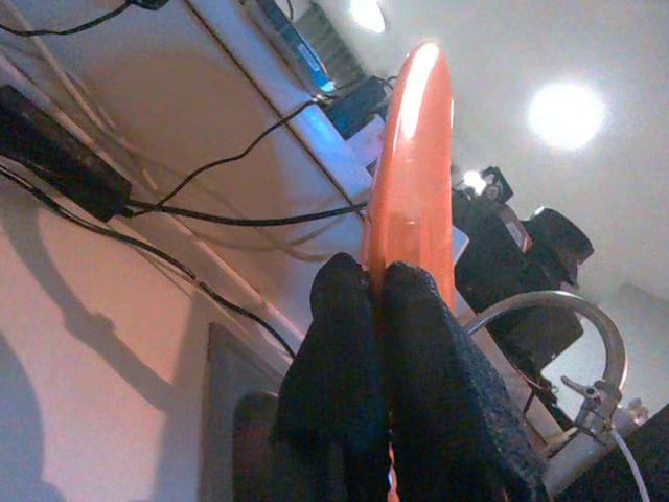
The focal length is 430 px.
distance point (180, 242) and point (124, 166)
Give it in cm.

9.5 cm

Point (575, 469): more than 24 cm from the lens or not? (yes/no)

yes

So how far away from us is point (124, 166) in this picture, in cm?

Depth: 41.8 cm.

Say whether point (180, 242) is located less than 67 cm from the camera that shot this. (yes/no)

yes

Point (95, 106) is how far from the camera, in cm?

Around 39.7 cm.

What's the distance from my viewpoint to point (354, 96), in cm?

Maybe 50.8 cm.

